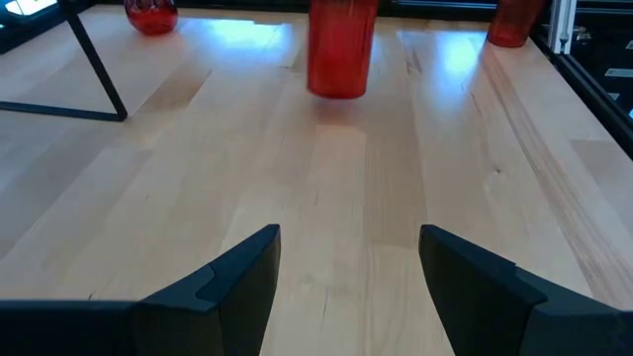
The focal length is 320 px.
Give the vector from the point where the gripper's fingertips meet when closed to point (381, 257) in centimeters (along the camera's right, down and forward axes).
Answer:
(3.0, 3.1, 10.0)

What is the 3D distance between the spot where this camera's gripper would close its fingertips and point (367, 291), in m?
0.098

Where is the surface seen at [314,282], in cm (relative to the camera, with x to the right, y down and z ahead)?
(-0.3, 6.2, 19.7)

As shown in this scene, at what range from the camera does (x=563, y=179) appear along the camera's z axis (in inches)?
10.24

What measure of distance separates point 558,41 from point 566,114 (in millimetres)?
160

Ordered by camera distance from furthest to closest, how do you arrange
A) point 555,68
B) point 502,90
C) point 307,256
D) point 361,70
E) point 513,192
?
1. point 555,68
2. point 502,90
3. point 361,70
4. point 513,192
5. point 307,256

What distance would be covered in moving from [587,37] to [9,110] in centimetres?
76.9

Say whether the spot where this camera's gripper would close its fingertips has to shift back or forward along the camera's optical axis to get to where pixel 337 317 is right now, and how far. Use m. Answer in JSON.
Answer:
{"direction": "forward", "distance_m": 0.072}

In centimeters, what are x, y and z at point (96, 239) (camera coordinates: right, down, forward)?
(-15.3, 4.0, 21.7)

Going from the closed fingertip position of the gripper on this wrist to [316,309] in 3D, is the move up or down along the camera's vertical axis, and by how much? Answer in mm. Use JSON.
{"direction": "down", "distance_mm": 55}

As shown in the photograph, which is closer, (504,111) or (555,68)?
(504,111)

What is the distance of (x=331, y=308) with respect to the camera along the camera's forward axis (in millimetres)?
186

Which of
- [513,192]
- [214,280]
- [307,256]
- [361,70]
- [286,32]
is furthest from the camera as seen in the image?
[286,32]

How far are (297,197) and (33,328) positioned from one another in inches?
8.27

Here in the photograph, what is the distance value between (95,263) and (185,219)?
0.060 m

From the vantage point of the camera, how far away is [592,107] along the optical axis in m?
0.340

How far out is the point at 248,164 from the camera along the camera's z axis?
0.888ft

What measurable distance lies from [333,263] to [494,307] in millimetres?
144

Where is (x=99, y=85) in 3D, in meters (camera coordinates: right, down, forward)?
(-0.251, -0.109, 0.362)

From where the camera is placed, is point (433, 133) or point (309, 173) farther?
point (433, 133)

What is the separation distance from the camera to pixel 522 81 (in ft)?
1.220

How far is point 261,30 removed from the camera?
47.3cm

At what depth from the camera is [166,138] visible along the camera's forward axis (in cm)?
29.4

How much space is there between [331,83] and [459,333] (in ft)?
0.852

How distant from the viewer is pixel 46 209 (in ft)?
0.774

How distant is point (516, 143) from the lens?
0.956 ft

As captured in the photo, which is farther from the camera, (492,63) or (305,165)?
(492,63)
